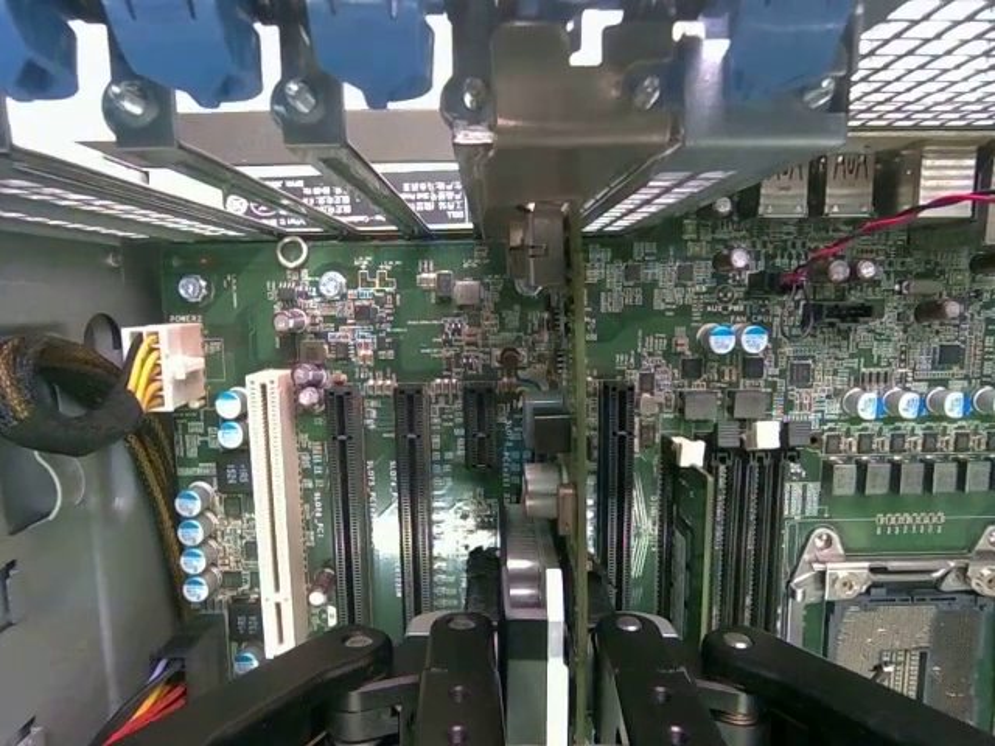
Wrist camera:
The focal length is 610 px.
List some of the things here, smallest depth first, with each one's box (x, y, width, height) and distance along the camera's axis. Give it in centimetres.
1. blue plastic clip: [103, 0, 160, 107]; 6.1 cm
2. blue plastic clip: [306, 0, 128, 109]; 6.1 cm
3. blue plastic clip: [724, 0, 131, 101]; 6.2 cm
4. red wire: [784, 193, 211, 91]; 13.5 cm
5. white power connector: [121, 323, 86, 89]; 16.7 cm
6. red wire: [104, 685, 81, 61]; 17.1 cm
7. blue silver capacitor: [696, 323, 41, 33]; 17.7 cm
8. white PCI slot: [246, 370, 62, 287]; 17.7 cm
9. blue silver capacitor: [734, 323, 36, 33]; 17.7 cm
10. black PCIe slot: [597, 381, 37, 228]; 17.9 cm
11. blue silver capacitor: [174, 482, 42, 36]; 18.3 cm
12. black RAM module slot: [463, 382, 35, 87]; 18.3 cm
13. blue silver capacitor: [177, 511, 41, 36]; 18.4 cm
14. black PCIe slot: [393, 384, 39, 241]; 18.4 cm
15. blue silver capacitor: [180, 539, 41, 36]; 18.5 cm
16. blue silver capacitor: [182, 567, 40, 36]; 18.5 cm
17. black RAM module slot: [325, 385, 47, 238]; 18.6 cm
18. green motherboard: [163, 219, 832, 508]; 19.0 cm
19. black PCIe slot: [712, 451, 72, 180]; 19.0 cm

